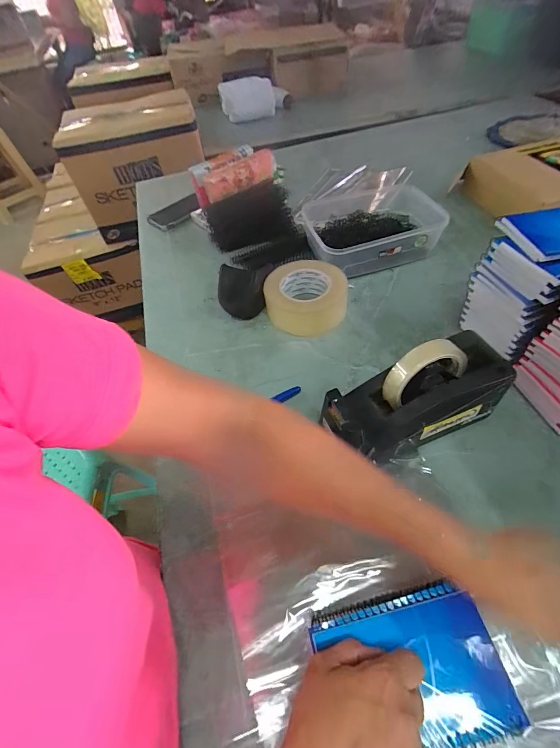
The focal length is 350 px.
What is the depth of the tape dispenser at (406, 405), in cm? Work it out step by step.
Endpoints: (339, 437), (502, 356)
True span ≈ 20.5 cm
Span in pixels = sqrt((502 - 339)^2 + (437 - 356)^2) = 182 px
Distance from the camera = focal length * true span / span in pixels = 350 * 20.5 / 182 = 39.4 cm
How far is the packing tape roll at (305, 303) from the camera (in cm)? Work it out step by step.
Endpoints: (264, 298), (347, 298)
True span ≈ 13.6 cm
Span in pixels = 347 - 264 = 83 px
Distance from the camera = focal length * true span / span in pixels = 350 * 13.6 / 83 = 57.3 cm
